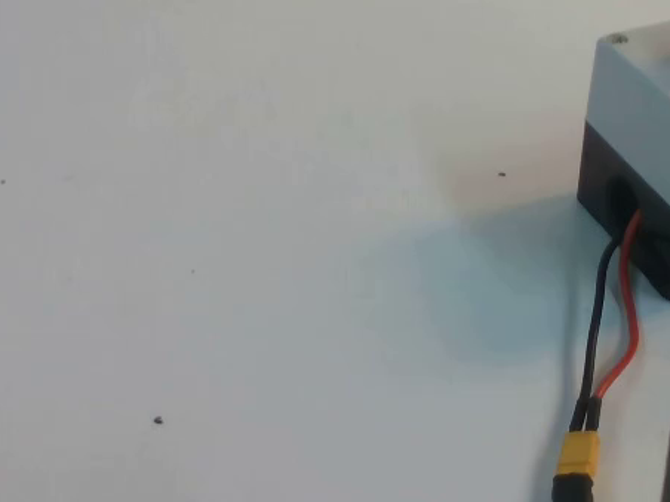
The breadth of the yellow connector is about 11 mm.
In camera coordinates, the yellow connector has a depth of 256 mm.
